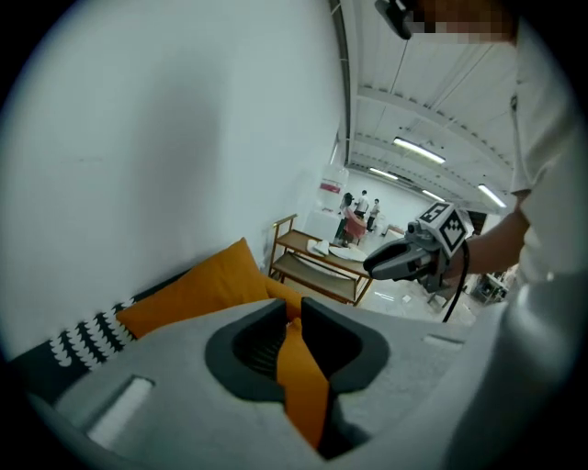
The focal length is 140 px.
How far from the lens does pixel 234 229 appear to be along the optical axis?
2.142 ft

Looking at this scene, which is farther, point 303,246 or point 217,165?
point 303,246

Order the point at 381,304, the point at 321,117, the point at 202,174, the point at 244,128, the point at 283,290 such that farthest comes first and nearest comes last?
1. the point at 381,304
2. the point at 321,117
3. the point at 283,290
4. the point at 244,128
5. the point at 202,174

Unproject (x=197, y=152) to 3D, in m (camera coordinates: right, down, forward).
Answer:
(-0.297, -0.256, 0.348)

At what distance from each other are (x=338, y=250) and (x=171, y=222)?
3.088 ft

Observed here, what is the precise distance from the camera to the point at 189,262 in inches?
17.66

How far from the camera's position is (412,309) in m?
1.50

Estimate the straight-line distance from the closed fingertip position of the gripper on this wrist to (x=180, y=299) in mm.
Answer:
369

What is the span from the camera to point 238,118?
41.7 cm

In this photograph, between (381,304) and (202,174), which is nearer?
(202,174)

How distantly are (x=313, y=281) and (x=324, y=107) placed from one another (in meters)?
1.69

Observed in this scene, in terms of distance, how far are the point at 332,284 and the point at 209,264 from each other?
82.7 cm

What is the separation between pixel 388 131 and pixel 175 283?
4112 millimetres

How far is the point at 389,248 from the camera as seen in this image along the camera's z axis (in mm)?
249

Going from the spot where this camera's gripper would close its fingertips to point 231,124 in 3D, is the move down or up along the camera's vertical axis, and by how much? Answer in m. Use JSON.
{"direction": "up", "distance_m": 0.457}

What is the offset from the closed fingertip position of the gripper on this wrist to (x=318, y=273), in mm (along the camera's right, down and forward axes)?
(195, 255, 958)

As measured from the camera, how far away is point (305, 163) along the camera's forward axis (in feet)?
4.04

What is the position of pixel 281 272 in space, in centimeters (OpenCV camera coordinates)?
(-8.0, 27.4, 98.1)

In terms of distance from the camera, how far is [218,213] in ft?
1.72

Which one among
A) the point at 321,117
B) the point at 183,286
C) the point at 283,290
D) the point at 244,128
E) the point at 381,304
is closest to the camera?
the point at 183,286

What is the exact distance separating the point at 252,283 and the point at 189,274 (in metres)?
0.24

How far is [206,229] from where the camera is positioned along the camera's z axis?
490 mm

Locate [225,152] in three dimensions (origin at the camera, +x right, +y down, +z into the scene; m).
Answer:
(-0.249, -0.304, 0.442)

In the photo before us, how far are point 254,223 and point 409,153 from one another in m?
4.13

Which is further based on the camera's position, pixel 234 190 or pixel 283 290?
pixel 283 290

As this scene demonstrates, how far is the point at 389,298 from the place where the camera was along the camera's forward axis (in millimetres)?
1673

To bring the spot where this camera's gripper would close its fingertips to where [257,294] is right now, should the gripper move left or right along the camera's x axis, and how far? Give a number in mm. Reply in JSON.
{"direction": "left", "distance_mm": 155}
